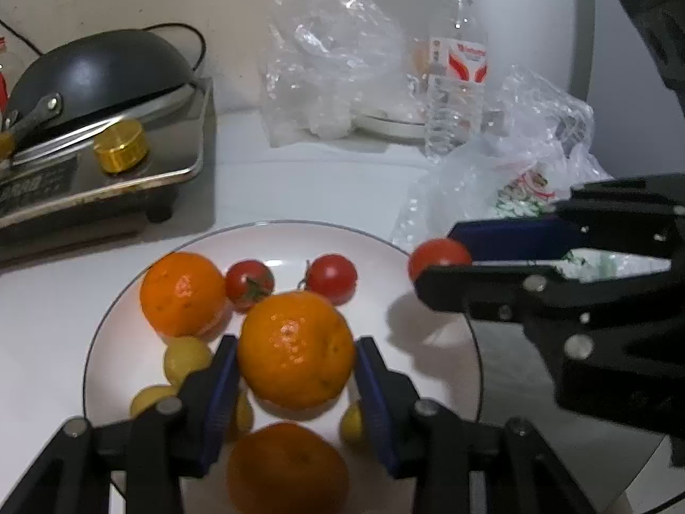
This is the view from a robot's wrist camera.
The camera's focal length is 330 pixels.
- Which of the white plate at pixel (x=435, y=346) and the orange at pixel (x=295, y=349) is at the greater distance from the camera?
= white plate
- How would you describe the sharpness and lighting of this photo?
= The photo is slightly soft and grainy, with fairly dim indoor lighting.
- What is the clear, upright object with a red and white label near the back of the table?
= It is a clear plastic bottle.
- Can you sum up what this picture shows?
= Black robotic grippers reach over a plate of orange citrus fruit, small red tomatoes and little yellowish fruits, with a pan, plastic bags and a bottle behind it on a white table.
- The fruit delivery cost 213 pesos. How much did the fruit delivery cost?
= The fruit delivery cost 213 pesos.
